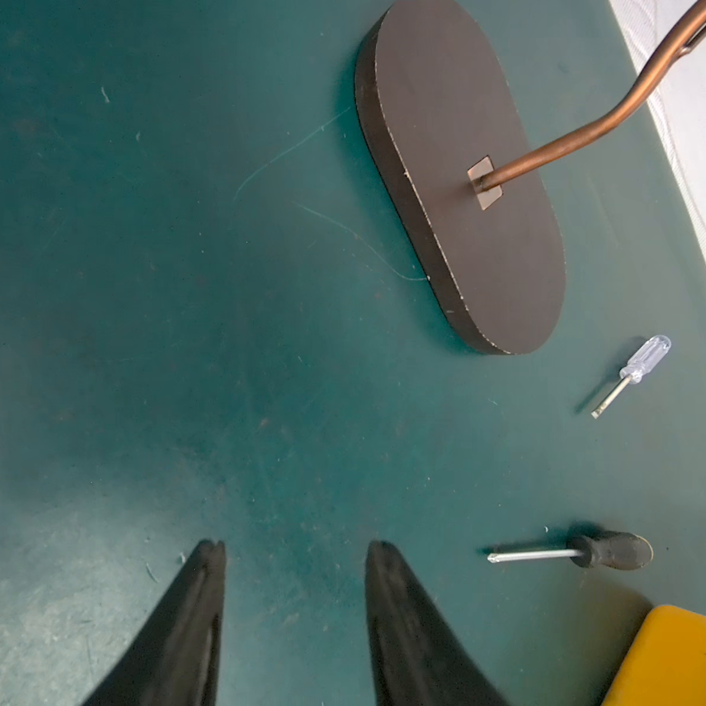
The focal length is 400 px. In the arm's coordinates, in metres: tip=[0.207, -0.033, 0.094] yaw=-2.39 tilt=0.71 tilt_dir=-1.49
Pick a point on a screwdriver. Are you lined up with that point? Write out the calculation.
Screwdriver: at (653, 349)
Where the gripper would land if lowered straight down: (201, 480)
Gap right in the picture: about 0.414 m
Gap up in the picture: about 0.064 m
Picture right, in the arm's axes = (cos(yaw), sin(yaw)) = (cos(-2.39), sin(-2.39)) = (-0.731, -0.683)
Picture up, in the arm's axes = (-sin(yaw), cos(yaw)) = (0.683, -0.731)
Move = gap right * picture right + gap up * picture up = 0.414 * (-0.731, -0.683) + 0.064 * (0.683, -0.731) = (-0.259, -0.330) m
New position = tip + move = (0.207, -0.033) + (-0.259, -0.330) = (-0.052, -0.363) m
Length of the move = sqrt((-0.259)^2 + (-0.330)^2) = 0.420 m
Lined up (within 0.02 m)? 0.420 >= 0.02, so no
